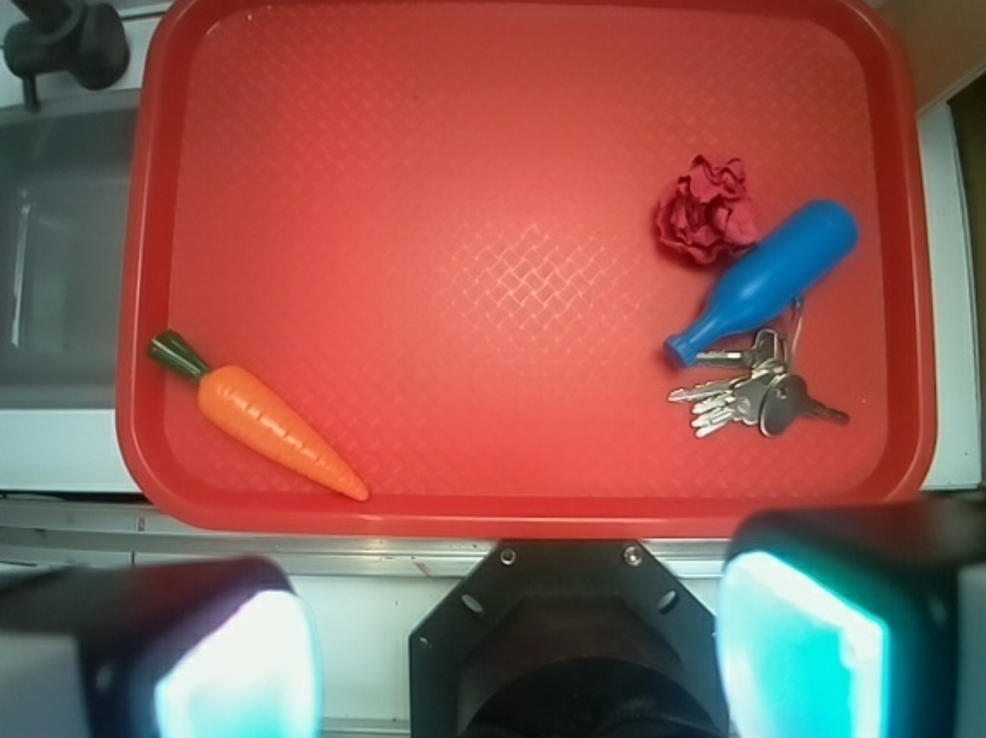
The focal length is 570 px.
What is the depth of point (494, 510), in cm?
27.9
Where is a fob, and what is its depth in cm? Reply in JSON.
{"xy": [782, 405], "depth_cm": 29.1}
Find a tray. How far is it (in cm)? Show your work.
Position in the image: (484, 233)
Endpoints: (126, 256), (924, 256)
Size in the image = 924 - 126 = 798 px
Real size ≈ 41.0 cm
Distance = focal length * real size / size in the image = 570 * 41.0 / 798 = 29.3 cm
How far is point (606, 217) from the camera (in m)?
0.296
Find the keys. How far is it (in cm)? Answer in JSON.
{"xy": [747, 398], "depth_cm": 29.1}
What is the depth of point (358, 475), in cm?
28.2
